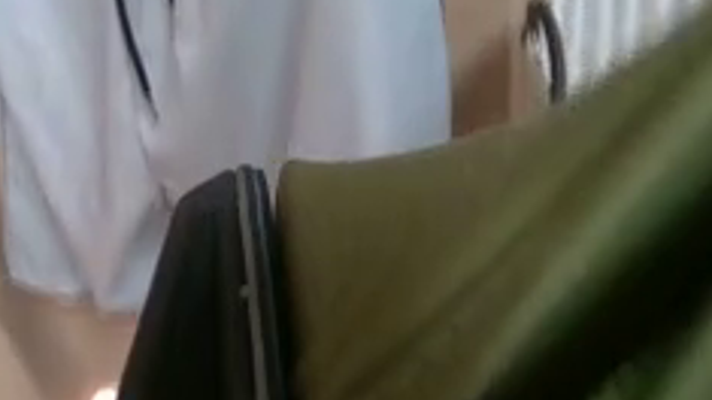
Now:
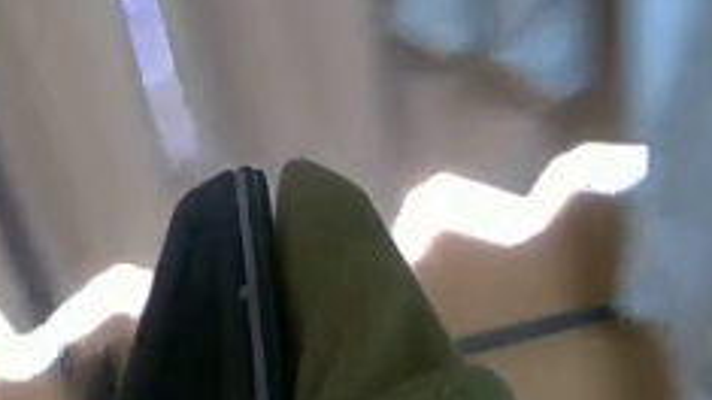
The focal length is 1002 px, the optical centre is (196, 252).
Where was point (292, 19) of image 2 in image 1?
out of view
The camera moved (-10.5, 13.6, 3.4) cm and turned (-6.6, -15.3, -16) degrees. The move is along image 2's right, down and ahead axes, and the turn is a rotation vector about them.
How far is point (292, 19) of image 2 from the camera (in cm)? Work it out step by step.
Match in image 1: out of view, so can't triangulate
Depth by eye ≈ 105.2 cm
